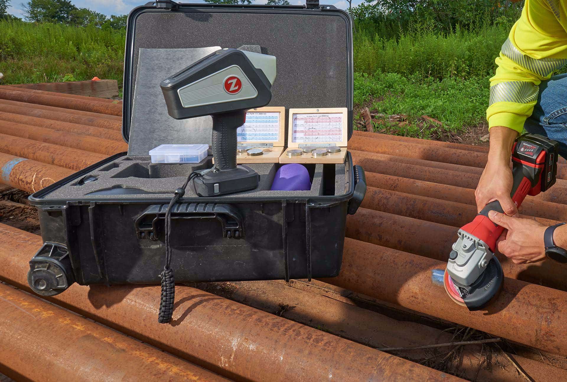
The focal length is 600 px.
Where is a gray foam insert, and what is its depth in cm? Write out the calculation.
Pixel: (174, 179)
Opposite edges: (45, 197), (344, 179)
Span in pixels = √((344 - 45)² + (197 - 179)²) = 300 px
True span ≈ 55.4 cm
Depth = focal length × true span / span in pixels = 600 × 55.4 / 300 = 110.8 cm
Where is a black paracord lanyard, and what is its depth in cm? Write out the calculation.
Pixel: (166, 268)
Opposite edges: (162, 323), (191, 172)
Span in pixels = √((191 - 162)² + (323 - 172)²) = 154 px
True span ≈ 23.9 cm
Depth = focal length × true span / span in pixels = 600 × 23.9 / 154 = 93.1 cm
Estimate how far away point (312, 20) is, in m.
1.401
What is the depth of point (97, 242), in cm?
96.7
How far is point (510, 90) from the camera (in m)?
1.107
